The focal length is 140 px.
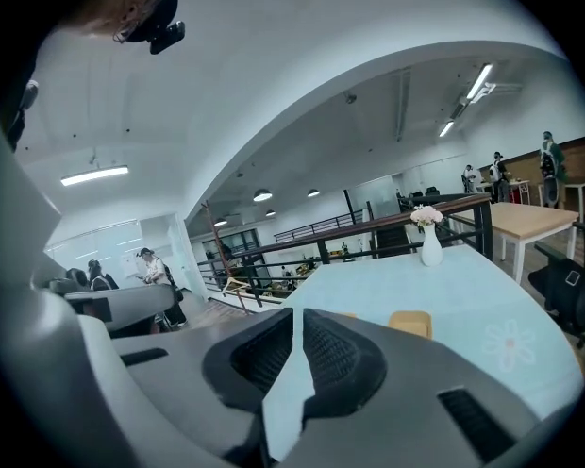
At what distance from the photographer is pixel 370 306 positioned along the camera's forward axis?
0.458 meters

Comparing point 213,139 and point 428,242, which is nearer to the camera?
point 428,242

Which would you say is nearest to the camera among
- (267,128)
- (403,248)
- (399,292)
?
(399,292)

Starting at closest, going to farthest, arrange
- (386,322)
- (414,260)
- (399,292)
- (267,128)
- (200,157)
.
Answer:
(386,322)
(399,292)
(414,260)
(267,128)
(200,157)

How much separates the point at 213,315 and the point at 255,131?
3.045 m

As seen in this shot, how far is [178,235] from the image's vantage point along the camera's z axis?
3114 mm

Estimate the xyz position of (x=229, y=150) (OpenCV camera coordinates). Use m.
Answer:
(-0.777, -1.036, 1.566)

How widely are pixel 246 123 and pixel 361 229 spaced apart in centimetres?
159.5

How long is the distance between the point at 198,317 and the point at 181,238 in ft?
6.159

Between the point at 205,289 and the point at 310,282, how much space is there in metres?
3.503

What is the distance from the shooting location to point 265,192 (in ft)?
11.998

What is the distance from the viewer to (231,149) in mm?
1541

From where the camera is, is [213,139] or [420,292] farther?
[213,139]

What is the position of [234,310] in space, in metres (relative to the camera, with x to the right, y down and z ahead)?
(-1.069, 1.396, 2.323)

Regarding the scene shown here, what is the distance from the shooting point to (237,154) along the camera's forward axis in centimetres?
150.3

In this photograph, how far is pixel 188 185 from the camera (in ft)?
8.766

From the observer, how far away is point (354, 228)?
1.015 metres

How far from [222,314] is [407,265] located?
9.462 ft

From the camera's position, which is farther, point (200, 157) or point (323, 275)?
point (200, 157)

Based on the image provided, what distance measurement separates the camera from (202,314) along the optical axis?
8.195 feet

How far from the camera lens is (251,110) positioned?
1.255 m

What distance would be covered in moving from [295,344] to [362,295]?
341mm

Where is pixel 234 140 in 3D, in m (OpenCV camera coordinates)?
(-0.694, -1.123, 1.485)
